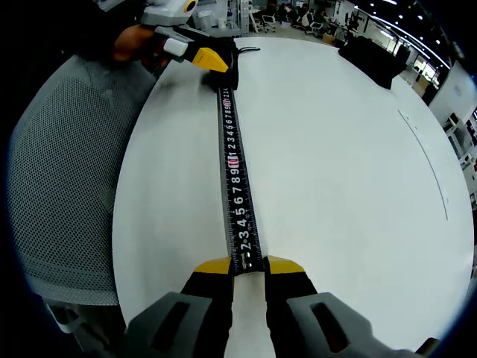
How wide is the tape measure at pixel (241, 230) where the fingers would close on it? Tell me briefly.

Probably around 2.3 cm.

